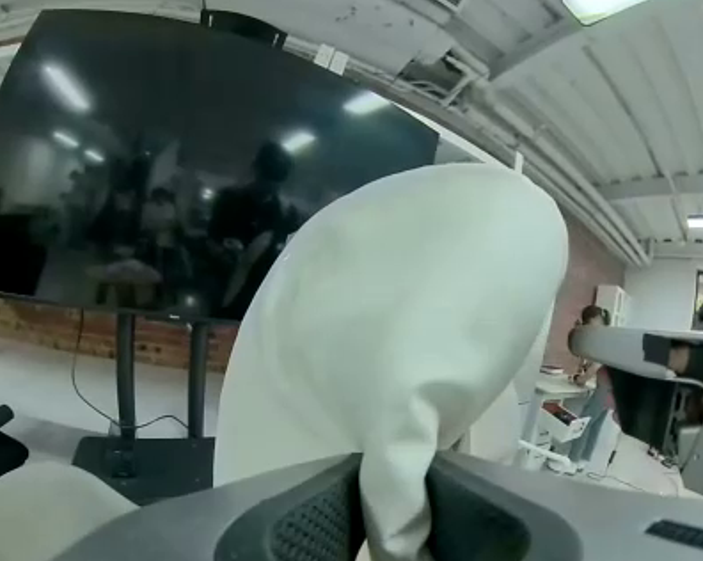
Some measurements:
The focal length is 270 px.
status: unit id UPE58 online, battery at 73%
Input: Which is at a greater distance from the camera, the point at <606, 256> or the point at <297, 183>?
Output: The point at <606, 256>, it's more distant.
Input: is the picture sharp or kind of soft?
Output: a bit soft and blurry
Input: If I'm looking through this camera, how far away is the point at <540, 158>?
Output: Close to 1706 mm.
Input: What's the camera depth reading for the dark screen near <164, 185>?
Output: Roughly 522 mm from the viewpoint.
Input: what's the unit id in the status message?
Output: UPE58
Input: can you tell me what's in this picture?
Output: a gripper is holding a pale, smooth, rounded object in a workshop-like room, with a big tv on a stand behind it and a person off to the right.
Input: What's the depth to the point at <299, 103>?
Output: About 618 mm from the camera.
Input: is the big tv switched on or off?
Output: it looks switched off, with just reflections showing on it.
